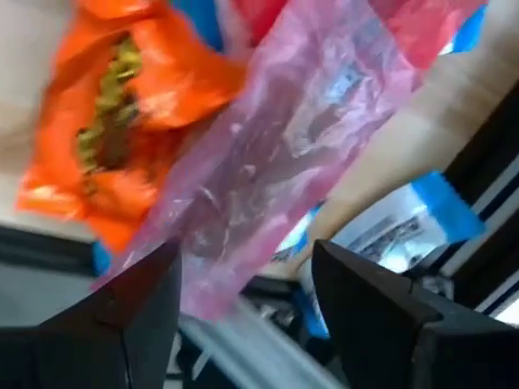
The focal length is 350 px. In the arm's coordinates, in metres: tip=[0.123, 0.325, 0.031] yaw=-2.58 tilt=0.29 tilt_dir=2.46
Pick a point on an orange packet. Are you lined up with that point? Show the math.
Orange packet: at (115, 130)
Spot straight below the gripper: (236, 185)
Error right in the picture ≈ -0.039 m
Error up in the picture ≈ 0.036 m
Picture right, in the arm's axes = (cos(yaw), sin(yaw)) = (cos(-2.58), sin(-2.58)) = (-0.846, -0.533)
Picture up, in the arm's axes = (-sin(yaw), cos(yaw)) = (0.533, -0.846)
Move = error right × picture right + error up × picture up = -0.039 × (-0.846, -0.533) + 0.036 × (0.533, -0.846) = (0.052, -0.010) m
Target = tip + move = (0.123, 0.325) + (0.052, -0.010) = (0.175, 0.315) m
Length of the move = √(0.052² + (-0.010)²) = 0.053 m
Lined up (within 0.02 m)? 0.053 ≥ 0.02, so no
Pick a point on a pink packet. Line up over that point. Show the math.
Pink packet: at (298, 184)
Spot straight below the gripper: (236, 185)
Error right in the picture ≈ 0.013 m
Error up in the picture ≈ 0.021 m
Picture right, in the arm's axes = (cos(yaw), sin(yaw)) = (cos(-2.58), sin(-2.58)) = (-0.846, -0.533)
Picture up, in the arm's axes = (-sin(yaw), cos(yaw)) = (0.533, -0.846)
Move = error right × picture right + error up × picture up = 0.013 × (-0.846, -0.533) + 0.021 × (0.533, -0.846) = (0.000, -0.025) m
Target = tip + move = (0.123, 0.325) + (0.000, -0.025) = (0.123, 0.300) m
Length of the move = √(0.000² + (-0.025)²) = 0.025 m
Already lined up (within 0.02 m)? 0.025 ≥ 0.02, so no
